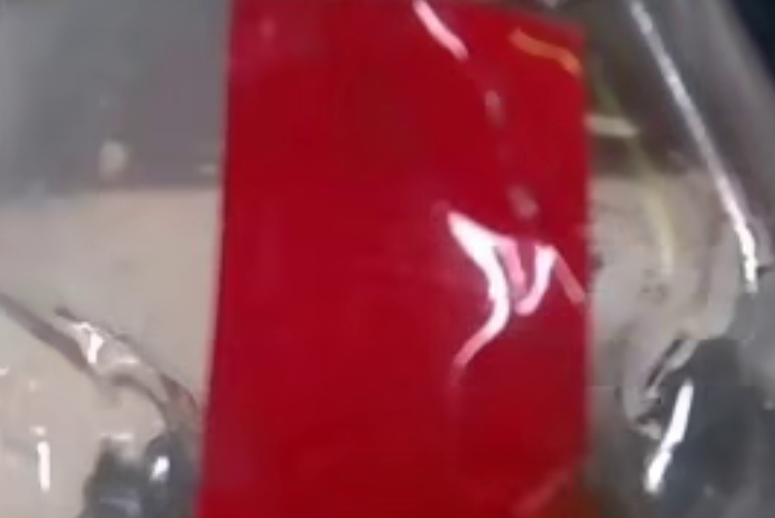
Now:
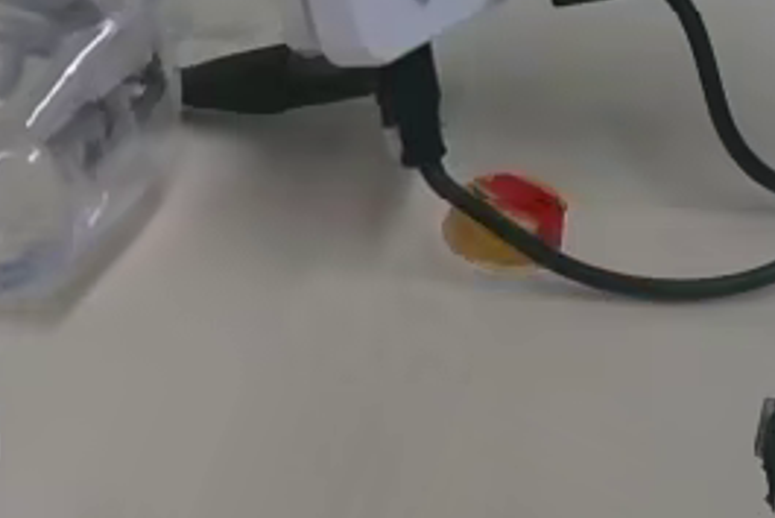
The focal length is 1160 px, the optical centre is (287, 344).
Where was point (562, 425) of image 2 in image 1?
out of view
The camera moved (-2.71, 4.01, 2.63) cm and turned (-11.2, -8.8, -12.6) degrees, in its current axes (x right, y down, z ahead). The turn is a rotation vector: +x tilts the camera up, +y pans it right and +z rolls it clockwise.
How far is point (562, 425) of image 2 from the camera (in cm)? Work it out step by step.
Match in image 1: out of view, so can't triangulate
Depth by eye ≈ 27.5 cm
